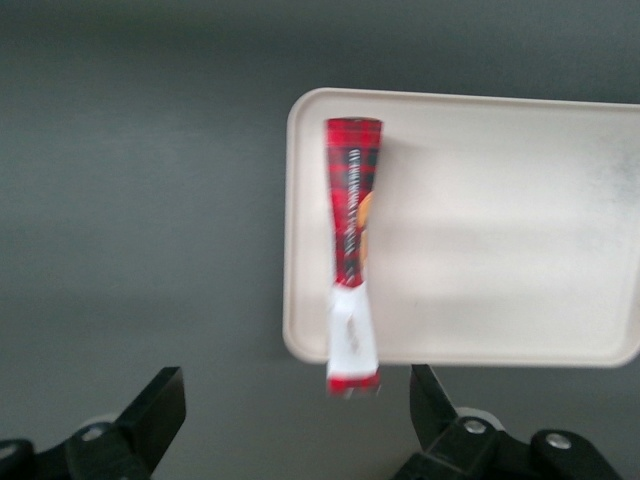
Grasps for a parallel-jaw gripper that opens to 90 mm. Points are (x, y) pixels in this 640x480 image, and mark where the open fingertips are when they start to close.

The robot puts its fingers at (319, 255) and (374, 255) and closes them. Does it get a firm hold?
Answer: Yes

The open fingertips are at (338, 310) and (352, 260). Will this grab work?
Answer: No

